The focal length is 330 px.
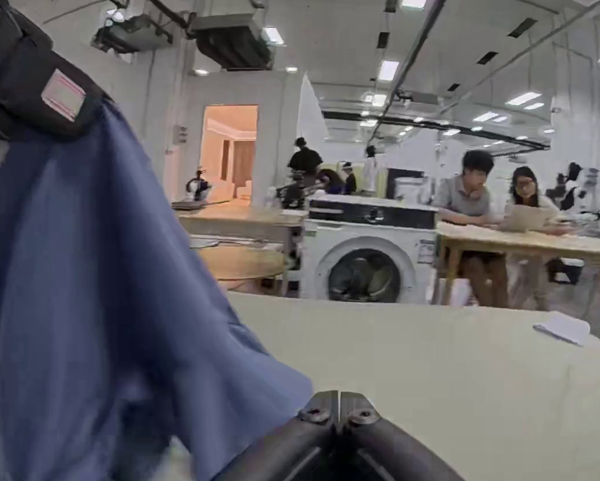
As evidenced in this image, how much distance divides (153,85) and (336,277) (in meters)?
5.995

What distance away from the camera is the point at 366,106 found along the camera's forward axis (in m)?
8.172

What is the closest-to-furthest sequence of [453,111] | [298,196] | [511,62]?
[298,196] < [511,62] < [453,111]

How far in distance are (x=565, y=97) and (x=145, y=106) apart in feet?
27.112

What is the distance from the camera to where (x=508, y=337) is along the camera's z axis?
2.325ft

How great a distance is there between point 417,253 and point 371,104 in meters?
7.810

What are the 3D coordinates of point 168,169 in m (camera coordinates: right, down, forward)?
(-2.550, -1.367, 5.962)

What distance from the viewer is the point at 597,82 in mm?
4195

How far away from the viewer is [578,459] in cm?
28.0

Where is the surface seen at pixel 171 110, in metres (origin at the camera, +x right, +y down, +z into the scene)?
(-2.502, -2.462, 5.727)

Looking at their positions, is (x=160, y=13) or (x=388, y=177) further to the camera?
(x=388, y=177)

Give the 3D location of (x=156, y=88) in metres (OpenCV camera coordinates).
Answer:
(-2.826, -2.911, 5.579)

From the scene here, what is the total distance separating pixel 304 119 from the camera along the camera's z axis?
6633 millimetres

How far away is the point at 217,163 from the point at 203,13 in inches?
124.26

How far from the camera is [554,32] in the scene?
3.875 m

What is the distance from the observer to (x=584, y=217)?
302.6 centimetres

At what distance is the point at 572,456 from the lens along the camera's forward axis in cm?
29.1

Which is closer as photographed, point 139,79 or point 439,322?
point 439,322

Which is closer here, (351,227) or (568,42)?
(351,227)

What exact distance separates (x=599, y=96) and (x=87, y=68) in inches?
370.55

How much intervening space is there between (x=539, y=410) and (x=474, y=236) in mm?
1091

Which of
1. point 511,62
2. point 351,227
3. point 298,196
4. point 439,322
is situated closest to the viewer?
point 439,322

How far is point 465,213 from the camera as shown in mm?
2026
